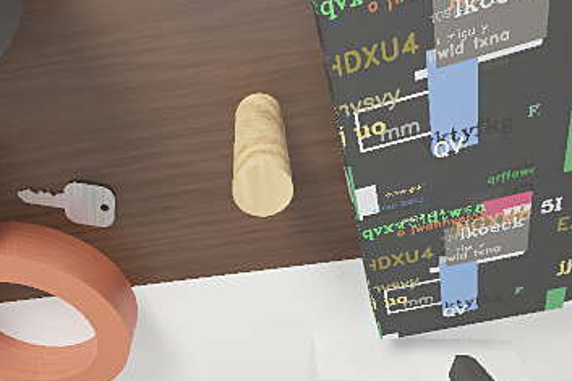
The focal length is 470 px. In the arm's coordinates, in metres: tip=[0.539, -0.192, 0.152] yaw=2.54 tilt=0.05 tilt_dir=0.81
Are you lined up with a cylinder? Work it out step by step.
Cylinder: at (261, 158)
Where the gripper would land: (220, 107)
Gap right in the image: about 0.015 m
Gap up in the image: about 0.005 m, ignoring height (the point only appears below the landing spot because of the viewpoint)
Image right, in the arm's axes = (cos(yaw), sin(yaw)) = (cos(2.54), sin(2.54)) = (-0.824, 0.566)
Image up, in the arm's axes = (-sin(yaw), cos(yaw)) = (-0.566, -0.824)
Move = gap right * image right + gap up * image up = 0.015 * (-0.824, 0.566) + 0.005 * (-0.566, -0.824) = (-0.015, 0.004) m
Target = tip + move = (0.539, -0.192) + (-0.015, 0.004) = (0.524, -0.188) m
Length of the move = sqrt((-0.015)^2 + 0.004^2) = 0.016 m
Lined up (within 0.02 m)? 0.016 < 0.02, so yes
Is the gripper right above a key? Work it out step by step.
Key: at (78, 201)
Where the gripper would land: (220, 107)
Gap right in the image: about -0.066 m
Gap up in the image: about -0.043 m
Image right, in the arm's axes = (cos(yaw), sin(yaw)) = (cos(2.54), sin(2.54)) = (-0.824, 0.566)
Image up, in the arm's axes = (-sin(yaw), cos(yaw)) = (-0.566, -0.824)
Move = gap right * image right + gap up * image up = -0.066 * (-0.824, 0.566) + (-0.043) * (-0.566, -0.824) = (0.079, -0.002) m
Target = tip + move = (0.539, -0.192) + (0.079, -0.002) = (0.618, -0.194) m
Length of the move = sqrt(0.079^2 + (-0.002)^2) = 0.079 m
Lined up (within 0.02 m)? 0.079 >= 0.02, so no
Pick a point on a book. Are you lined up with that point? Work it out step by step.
Book: at (504, 41)
Where the gripper would land: (220, 107)
Gap right in the image: about 0.092 m
Gap up in the image: about 0.030 m
Image right, in the arm's axes = (cos(yaw), sin(yaw)) = (cos(2.54), sin(2.54)) = (-0.824, 0.566)
Image up, in the arm's axes = (-sin(yaw), cos(yaw)) = (-0.566, -0.824)
Move = gap right * image right + gap up * image up = 0.092 * (-0.824, 0.566) + 0.030 * (-0.566, -0.824) = (-0.093, 0.027) m
Target = tip + move = (0.539, -0.192) + (-0.093, 0.027) = (0.446, -0.165) m
Length of the move = sqrt((-0.093)^2 + 0.027^2) = 0.097 m
Lined up (within 0.02 m)? 0.097 >= 0.02, so no
